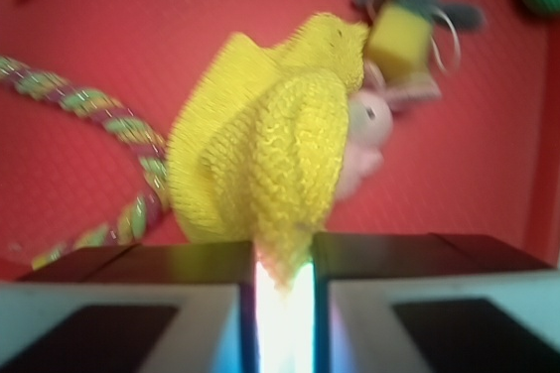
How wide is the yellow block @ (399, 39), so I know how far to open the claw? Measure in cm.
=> 3.4 cm
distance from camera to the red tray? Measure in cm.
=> 19.7 cm
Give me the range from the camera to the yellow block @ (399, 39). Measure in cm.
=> 17.6 cm
